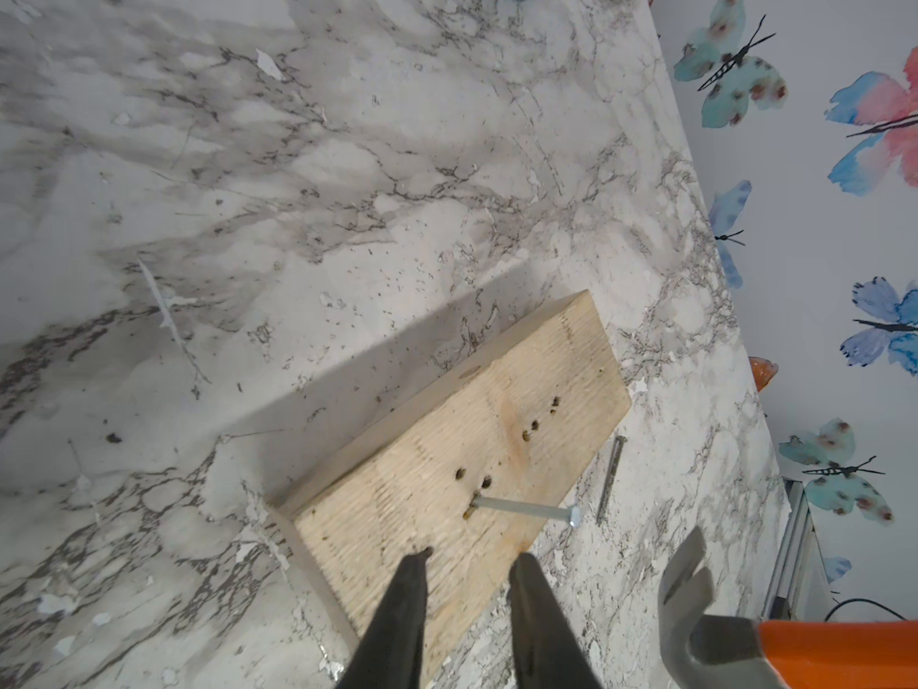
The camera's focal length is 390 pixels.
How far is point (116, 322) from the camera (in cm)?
13.2
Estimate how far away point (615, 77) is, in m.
0.389
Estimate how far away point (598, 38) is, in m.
0.376
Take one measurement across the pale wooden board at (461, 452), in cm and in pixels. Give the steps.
Physical size ≈ 19.7 cm
Edges: (335, 618), (585, 292)
Size in the image = √((585 - 335)² + (618 - 292)²) = 411 px
